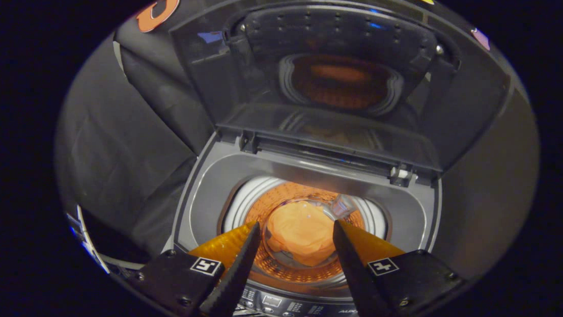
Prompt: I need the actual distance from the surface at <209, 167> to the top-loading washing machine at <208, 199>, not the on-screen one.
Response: about 6.1 centimetres

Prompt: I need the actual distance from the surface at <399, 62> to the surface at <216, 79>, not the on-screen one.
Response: about 18.7 centimetres

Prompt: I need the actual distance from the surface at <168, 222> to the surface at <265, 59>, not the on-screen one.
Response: about 146.3 centimetres

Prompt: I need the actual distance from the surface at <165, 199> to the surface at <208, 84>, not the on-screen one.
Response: about 117.2 centimetres

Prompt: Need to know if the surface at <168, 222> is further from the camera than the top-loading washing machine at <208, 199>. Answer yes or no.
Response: yes

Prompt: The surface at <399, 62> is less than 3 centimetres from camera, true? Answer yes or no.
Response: no

